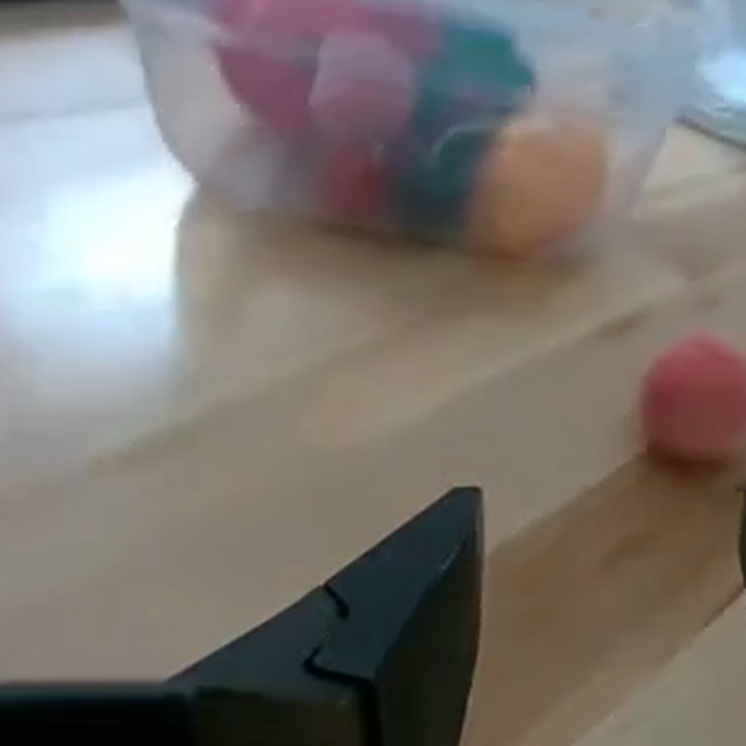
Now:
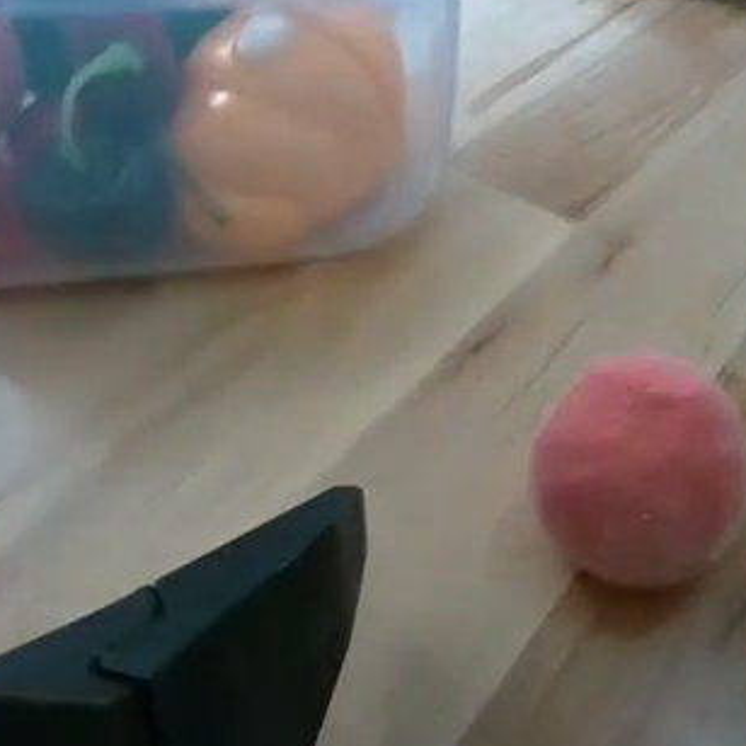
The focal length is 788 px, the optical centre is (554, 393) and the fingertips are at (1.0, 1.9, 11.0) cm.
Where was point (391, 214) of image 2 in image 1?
[579, 245]
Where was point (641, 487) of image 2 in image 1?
[702, 396]
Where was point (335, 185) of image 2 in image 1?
[557, 218]
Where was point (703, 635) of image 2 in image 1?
[708, 499]
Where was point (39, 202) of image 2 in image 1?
[400, 184]
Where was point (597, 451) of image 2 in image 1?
[683, 375]
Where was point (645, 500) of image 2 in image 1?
[702, 404]
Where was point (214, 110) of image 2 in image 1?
[506, 160]
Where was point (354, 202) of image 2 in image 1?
[564, 231]
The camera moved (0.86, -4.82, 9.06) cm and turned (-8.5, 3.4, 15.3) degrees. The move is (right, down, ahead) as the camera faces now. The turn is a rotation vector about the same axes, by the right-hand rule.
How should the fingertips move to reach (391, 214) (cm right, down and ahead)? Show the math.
Same point in image 1: (579, 245)
Lens distortion: small
Without the rotation = (579, 245) rotated by (8.5, -3.4, -15.3) degrees = (475, 126)
Shift in y = 126 − 214 = -88 px
Pixels from centre = 126 − 393 = -267 px
Depth = (focal length × move down − pixels from centre × move ahead) ÷ shift = (788 × (-4.82) − (-267) × 9.06) ÷ (-88) = (-3798.16 − (-2419.02)) ÷ (-88) = -1379.14 ÷ (-88) = 15.7 cm
Right of the camera = (x − centre x) × depth ÷ focal length = (391 − 554) × 15.7 ÷ 788 = -3.2 cm
Down from the camera = (y − centre y) × depth ÷ focal length = (214 − 393) × 15.7 ÷ 788 = -3.6 cm
From the fingertips = (right, down, depth) − fingertips = (-3.2, -3.6, 15.7) − (1.0, 1.9, 11.0) = (-4.2, -5.5, 4.7) cm
If I closed now, would that point be between the fingertips? no
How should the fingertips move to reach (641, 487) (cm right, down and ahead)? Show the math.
Same point in image 1: (702, 396)
Lens distortion: small
Without the rotation = (702, 396) rotated by (8.5, -3.4, -15.3) degrees = (636, 247)
Shift in y = 247 − 487 = -240 px
Pixels from centre = 247 − 393 = -146 px
Depth = (focal length × move down − pixels from centre × move ahead) ÷ shift = (788 × (-4.82) − (-146) × 9.06) ÷ (-240) = (-3798.16 − (-1322.76)) ÷ (-240) = -2475.4 ÷ (-240) = 10.3 cm
Right of the camera = (x − centre x) × depth ÷ focal length = (641 − 554) × 10.3 ÷ 788 = 1.1 cm
Down from the camera = (y − centre y) × depth ÷ focal length = (487 − 393) × 10.3 ÷ 788 = 1.2 cm
From the fingertips = (right, down, depth) − fingertips = (1.1, 1.2, 10.3) − (1.0, 1.9, 11.0) = (0.1, -0.7, -0.7) cm
If I closed now, would that point be between the fingertips? yes
